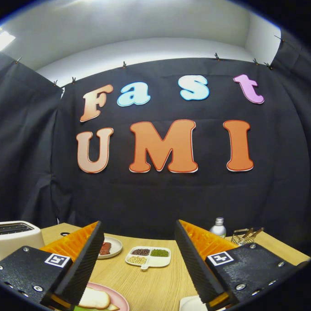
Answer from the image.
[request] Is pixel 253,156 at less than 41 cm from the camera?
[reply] no
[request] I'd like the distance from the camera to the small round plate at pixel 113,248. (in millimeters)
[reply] about 480 mm
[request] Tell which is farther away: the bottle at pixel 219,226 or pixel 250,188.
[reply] pixel 250,188
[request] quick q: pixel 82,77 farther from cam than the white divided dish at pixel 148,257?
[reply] yes
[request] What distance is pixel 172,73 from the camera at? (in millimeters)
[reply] about 941 mm
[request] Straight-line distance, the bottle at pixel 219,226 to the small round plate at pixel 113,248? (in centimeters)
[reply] about 42.4 cm
